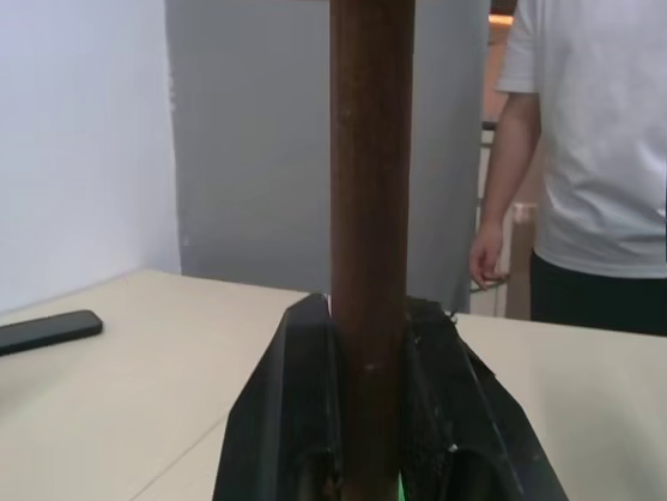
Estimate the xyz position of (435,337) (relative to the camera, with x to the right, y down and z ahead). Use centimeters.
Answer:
(1.6, 1.4, 7.6)

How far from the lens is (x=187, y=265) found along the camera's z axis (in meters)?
0.911

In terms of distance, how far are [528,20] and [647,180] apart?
34.4 cm

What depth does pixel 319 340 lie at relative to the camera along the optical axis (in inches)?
2.88

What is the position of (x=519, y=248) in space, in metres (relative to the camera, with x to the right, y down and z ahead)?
(0.400, -0.003, 1.033)

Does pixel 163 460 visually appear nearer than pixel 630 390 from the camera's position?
Yes

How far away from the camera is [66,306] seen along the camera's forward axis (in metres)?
0.644

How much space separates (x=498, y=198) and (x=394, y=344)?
88.8 centimetres

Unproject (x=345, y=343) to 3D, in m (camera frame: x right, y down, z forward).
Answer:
(0.002, 0.015, 0.075)

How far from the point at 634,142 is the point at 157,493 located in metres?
0.838

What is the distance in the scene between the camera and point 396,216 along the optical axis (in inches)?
2.83

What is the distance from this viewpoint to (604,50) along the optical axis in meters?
0.780

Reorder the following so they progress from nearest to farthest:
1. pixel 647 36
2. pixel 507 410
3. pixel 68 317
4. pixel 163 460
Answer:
pixel 507 410, pixel 163 460, pixel 68 317, pixel 647 36

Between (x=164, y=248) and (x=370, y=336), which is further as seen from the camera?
(x=164, y=248)

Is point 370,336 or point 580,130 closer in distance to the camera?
point 370,336

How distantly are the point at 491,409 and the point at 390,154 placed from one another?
38mm

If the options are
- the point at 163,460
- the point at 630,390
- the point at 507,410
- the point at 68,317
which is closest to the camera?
the point at 507,410

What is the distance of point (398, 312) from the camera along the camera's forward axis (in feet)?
0.244

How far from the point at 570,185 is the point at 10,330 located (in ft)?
2.902

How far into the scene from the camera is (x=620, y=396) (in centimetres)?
43.5

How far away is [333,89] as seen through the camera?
0.235ft

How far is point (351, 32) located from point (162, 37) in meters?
0.868

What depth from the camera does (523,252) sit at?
103.4 centimetres
